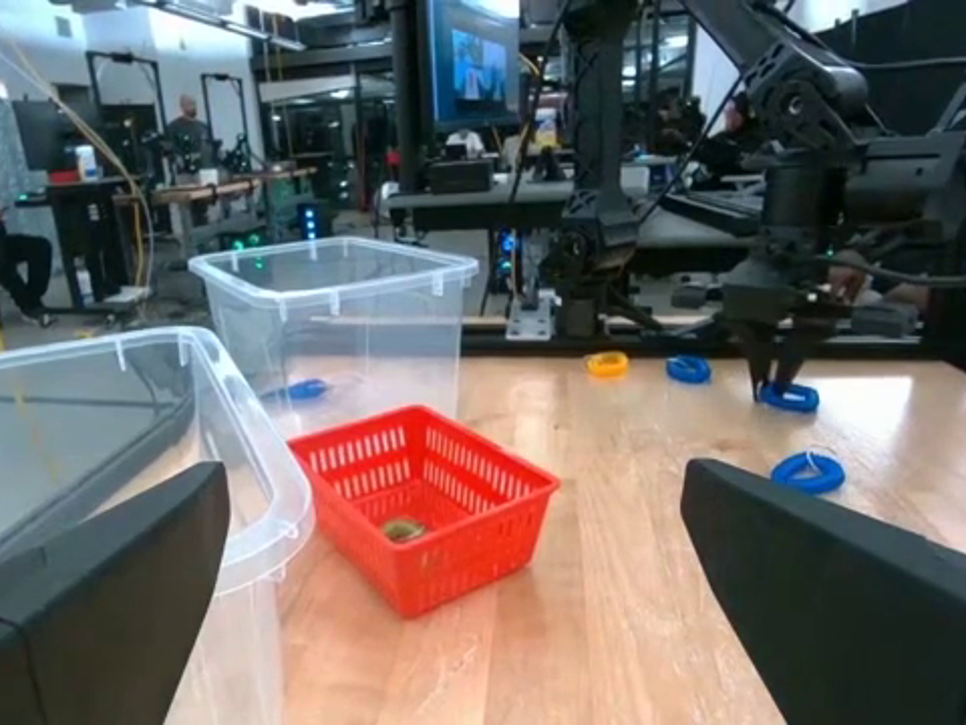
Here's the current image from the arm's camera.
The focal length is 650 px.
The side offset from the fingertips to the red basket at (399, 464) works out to 0.005 m left.
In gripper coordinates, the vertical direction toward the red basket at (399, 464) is down.
